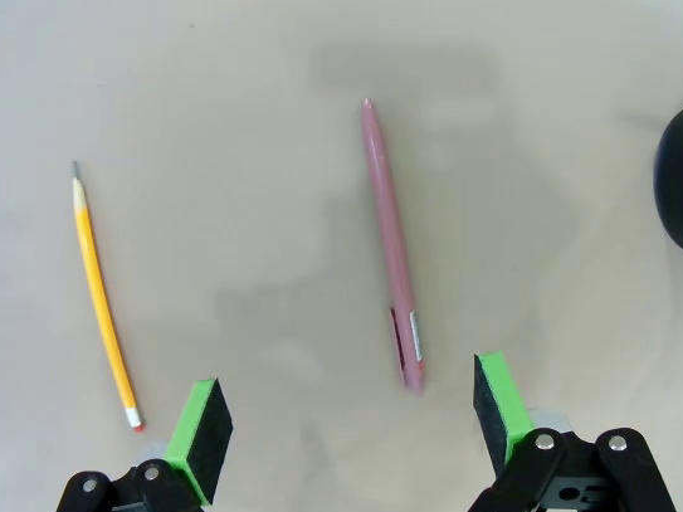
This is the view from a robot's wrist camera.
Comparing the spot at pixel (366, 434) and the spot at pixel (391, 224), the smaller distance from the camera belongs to the spot at pixel (391, 224).
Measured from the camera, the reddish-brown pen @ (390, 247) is 206 mm away.
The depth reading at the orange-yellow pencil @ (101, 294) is 226 mm.
